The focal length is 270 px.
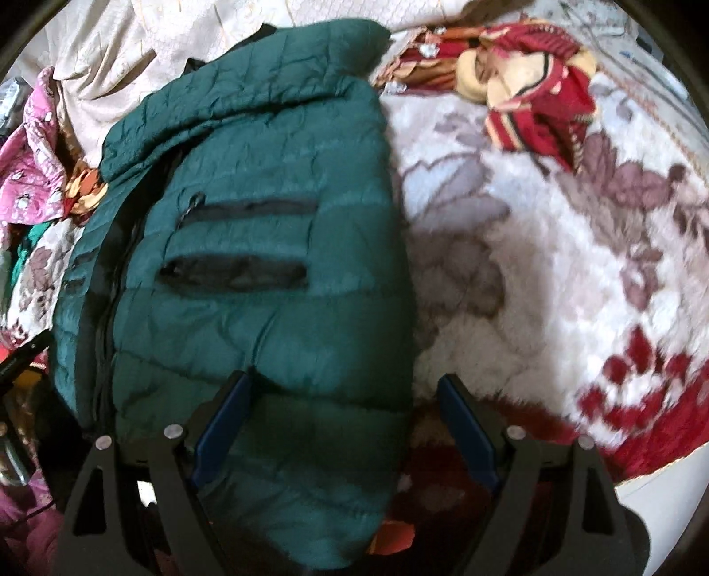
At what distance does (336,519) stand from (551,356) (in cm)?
13.3

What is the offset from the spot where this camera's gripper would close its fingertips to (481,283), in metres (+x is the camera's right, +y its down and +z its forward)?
(0.073, -0.047, 0.002)

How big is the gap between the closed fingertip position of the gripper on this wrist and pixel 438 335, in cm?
5.1

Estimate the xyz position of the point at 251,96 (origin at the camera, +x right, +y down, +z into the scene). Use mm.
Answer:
(-90, -204, 200)

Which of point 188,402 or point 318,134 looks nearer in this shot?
point 188,402

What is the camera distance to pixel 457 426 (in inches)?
3.42

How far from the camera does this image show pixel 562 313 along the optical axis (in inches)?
4.64

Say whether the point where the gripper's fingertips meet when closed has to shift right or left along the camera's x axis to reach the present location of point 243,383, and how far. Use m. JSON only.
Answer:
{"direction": "left", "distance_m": 0.041}

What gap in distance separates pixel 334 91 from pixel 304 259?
186 mm

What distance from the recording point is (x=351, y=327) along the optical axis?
109 millimetres

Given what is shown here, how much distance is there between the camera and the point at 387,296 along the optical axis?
113mm

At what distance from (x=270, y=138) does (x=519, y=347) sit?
0.727 feet

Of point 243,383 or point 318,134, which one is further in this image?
point 318,134

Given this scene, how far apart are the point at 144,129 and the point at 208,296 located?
1.140 ft

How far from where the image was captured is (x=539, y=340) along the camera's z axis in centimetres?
11.7

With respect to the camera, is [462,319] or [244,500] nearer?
[244,500]

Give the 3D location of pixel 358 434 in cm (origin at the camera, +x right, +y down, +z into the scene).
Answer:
(0.6, 5.0, 9.6)

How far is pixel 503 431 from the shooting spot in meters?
0.068

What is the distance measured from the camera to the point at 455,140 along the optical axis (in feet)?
0.584

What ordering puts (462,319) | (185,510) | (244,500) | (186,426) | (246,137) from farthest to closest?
(246,137) → (462,319) → (244,500) → (186,426) → (185,510)

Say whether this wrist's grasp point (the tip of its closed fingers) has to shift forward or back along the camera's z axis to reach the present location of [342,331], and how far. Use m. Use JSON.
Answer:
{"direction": "back", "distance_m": 0.020}

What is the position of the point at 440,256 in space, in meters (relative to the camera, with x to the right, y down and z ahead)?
(0.054, -0.026, 0.142)

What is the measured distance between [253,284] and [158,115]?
1.143 feet

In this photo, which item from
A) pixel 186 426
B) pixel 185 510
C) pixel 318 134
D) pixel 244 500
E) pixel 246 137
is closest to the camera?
pixel 185 510

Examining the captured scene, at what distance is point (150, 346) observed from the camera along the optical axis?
0.435 feet

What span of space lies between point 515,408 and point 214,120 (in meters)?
0.359

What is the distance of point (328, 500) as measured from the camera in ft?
0.297
